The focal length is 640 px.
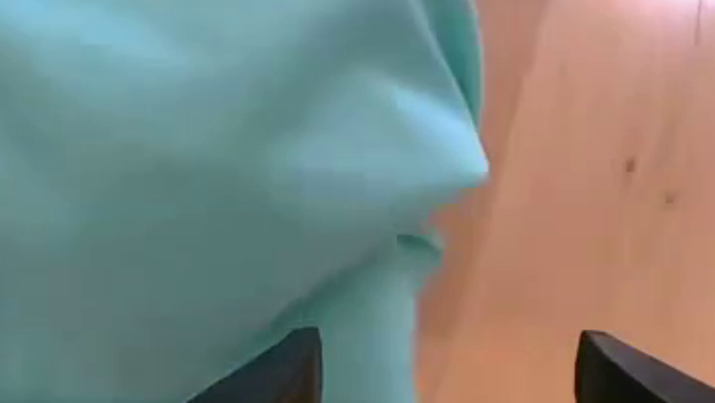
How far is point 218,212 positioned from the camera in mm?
134

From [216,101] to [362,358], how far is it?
6.5cm

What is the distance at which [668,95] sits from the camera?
257 mm

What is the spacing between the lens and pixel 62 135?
5.09 inches

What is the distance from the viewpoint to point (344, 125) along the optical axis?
0.14m

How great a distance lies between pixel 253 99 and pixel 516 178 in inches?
4.52

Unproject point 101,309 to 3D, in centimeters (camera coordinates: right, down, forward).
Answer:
(-5.3, 2.2, 13.2)

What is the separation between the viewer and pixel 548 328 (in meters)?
0.20

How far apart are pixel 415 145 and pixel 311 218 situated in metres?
0.03

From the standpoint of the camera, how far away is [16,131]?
0.425ft

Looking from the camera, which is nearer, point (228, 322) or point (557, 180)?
point (228, 322)

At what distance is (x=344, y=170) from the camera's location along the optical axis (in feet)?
0.46

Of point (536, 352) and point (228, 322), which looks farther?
point (536, 352)

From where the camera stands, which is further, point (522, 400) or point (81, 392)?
point (522, 400)

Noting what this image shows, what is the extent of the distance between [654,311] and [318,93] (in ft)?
0.45

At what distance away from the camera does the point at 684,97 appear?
10.16 inches

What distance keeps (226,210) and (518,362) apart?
0.10 metres

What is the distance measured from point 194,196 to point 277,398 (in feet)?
0.21

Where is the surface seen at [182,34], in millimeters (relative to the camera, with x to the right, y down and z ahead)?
(-38, -36, 141)

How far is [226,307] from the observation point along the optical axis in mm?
138

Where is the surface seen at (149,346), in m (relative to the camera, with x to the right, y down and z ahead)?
(-0.044, 0.031, 0.135)
